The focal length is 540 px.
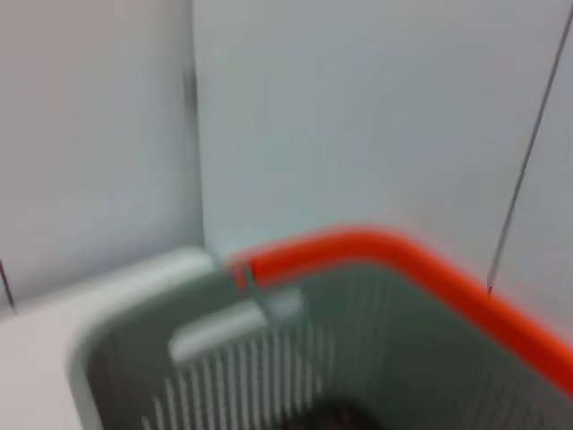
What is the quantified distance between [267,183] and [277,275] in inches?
7.92

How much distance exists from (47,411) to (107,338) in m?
0.250

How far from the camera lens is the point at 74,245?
2.118 feet

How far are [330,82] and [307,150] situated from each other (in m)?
0.078

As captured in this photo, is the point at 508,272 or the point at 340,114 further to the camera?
the point at 340,114

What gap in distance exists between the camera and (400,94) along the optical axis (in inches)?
15.69

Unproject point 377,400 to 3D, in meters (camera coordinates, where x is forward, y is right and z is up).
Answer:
(0.498, 0.078, -0.167)

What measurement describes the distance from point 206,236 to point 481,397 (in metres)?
0.438

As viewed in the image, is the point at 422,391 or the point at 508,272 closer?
the point at 508,272

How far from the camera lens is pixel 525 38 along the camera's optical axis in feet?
1.024

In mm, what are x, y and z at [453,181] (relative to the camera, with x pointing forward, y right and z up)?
(381, 113, 25)

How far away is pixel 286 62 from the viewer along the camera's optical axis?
0.504 metres

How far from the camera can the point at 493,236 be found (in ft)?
1.208

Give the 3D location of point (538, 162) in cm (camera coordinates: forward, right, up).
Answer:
(32.9, 14.8, 3.3)

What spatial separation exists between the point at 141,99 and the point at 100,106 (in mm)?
45

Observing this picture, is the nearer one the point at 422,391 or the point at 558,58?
the point at 558,58

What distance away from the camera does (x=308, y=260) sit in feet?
1.370

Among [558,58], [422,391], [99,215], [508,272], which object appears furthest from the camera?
[99,215]

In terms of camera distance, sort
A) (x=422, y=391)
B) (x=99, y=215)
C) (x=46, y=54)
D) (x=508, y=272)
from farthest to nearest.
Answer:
(x=99, y=215)
(x=46, y=54)
(x=422, y=391)
(x=508, y=272)

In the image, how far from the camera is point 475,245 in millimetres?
382

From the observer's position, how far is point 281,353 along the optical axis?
1.454 feet

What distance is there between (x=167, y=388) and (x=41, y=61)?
0.344 m

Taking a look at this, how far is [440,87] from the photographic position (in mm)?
368
